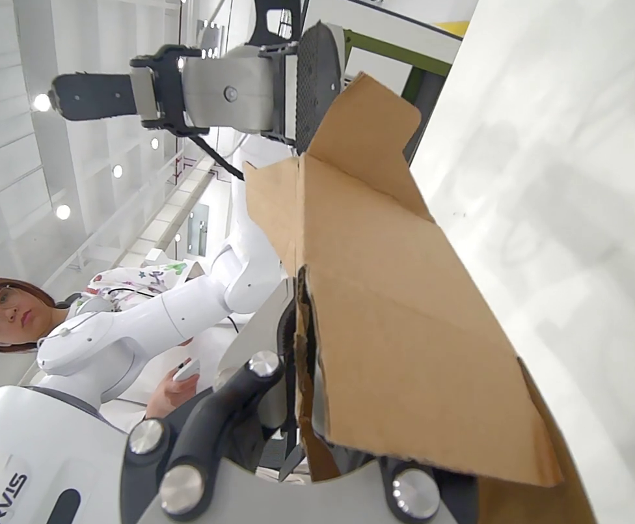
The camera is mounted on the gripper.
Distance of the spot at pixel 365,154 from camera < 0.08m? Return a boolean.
False
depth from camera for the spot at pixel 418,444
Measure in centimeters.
Seen from the camera, the spot at pixel 418,444 lies at a depth of 6.4cm.
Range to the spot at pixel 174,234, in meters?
From the lens, the spot at pixel 174,234 is about 6.002m away.
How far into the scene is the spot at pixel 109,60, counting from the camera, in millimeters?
Along the camera's viewing axis, the spot at pixel 109,60 is 4540mm out.
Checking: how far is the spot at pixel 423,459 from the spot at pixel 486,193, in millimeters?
The straight-line distance between the spot at pixel 423,459 and the spot at pixel 486,193 is 361mm.
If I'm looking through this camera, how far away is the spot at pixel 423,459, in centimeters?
Looking through the camera, the spot at pixel 423,459 is about 6.1cm away.
